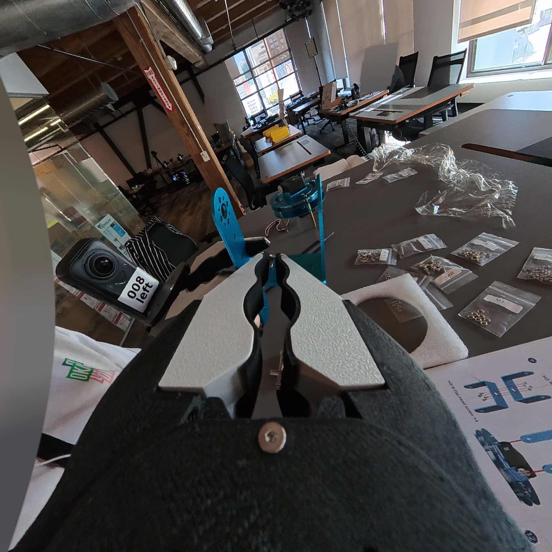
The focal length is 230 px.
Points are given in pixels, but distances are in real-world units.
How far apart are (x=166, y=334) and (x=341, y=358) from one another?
0.059m

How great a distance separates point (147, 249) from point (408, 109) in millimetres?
2833

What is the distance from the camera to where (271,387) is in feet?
0.919

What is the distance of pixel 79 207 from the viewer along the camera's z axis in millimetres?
2754

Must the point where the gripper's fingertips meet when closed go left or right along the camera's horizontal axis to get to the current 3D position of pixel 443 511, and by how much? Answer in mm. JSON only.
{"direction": "right", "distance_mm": 31}

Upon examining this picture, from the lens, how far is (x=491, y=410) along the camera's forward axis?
19.1 cm

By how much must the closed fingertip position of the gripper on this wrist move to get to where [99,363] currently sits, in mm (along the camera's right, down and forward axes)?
(-206, 116, 120)

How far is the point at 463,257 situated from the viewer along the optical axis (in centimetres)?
30.9

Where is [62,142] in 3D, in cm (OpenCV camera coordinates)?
(-266.8, -167.0, 289.0)

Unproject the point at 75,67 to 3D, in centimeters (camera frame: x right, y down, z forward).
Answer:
(-375.6, -390.1, 433.7)

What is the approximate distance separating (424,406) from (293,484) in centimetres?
3.9

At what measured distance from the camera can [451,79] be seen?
8.018 feet

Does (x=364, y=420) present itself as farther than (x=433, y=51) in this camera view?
No

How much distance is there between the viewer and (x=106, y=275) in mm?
210

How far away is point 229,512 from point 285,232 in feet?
1.744

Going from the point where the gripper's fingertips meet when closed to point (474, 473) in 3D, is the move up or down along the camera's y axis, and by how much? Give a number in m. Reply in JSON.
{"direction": "down", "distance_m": 0.054}

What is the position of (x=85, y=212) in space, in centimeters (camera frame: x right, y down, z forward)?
(-231.8, -78.0, 282.3)

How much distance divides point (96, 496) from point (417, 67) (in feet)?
20.941

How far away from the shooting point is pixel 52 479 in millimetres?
195

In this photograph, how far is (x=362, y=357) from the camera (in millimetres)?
72

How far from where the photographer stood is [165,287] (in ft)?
0.805

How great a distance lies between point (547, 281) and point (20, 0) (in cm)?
342.3

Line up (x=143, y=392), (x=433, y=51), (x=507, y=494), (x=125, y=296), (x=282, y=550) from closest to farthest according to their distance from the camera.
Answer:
(x=282, y=550) → (x=143, y=392) → (x=507, y=494) → (x=125, y=296) → (x=433, y=51)

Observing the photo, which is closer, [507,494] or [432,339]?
[507,494]

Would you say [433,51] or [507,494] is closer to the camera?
[507,494]

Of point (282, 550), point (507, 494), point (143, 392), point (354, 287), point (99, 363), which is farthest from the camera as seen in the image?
point (354, 287)

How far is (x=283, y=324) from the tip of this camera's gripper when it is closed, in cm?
21.3
